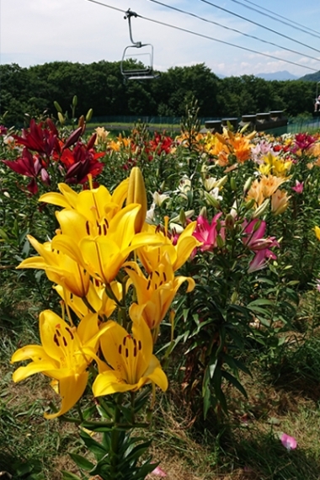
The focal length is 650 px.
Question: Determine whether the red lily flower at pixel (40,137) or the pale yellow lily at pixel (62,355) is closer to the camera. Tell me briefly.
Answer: The pale yellow lily, by the look of it.

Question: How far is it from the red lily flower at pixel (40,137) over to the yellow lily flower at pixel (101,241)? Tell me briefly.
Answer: 35.1 inches

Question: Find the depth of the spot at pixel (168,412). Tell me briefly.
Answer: It's 69.2 inches away.

